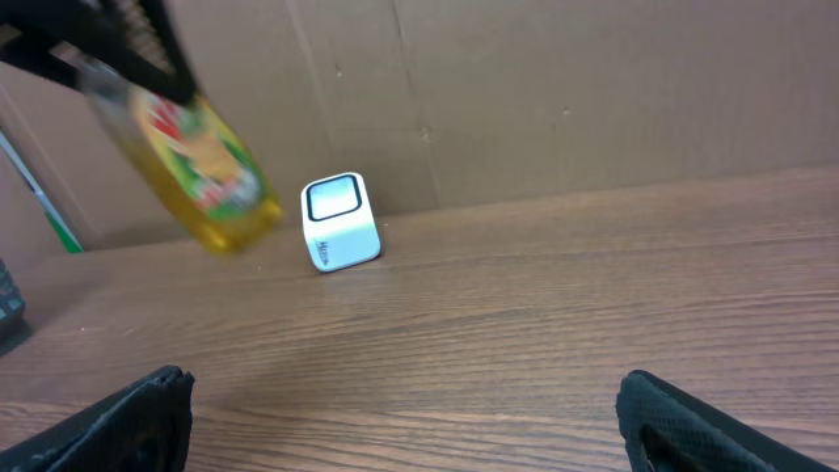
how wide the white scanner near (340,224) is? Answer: approx. 0.091 metres
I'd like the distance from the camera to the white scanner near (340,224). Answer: approx. 0.533 metres
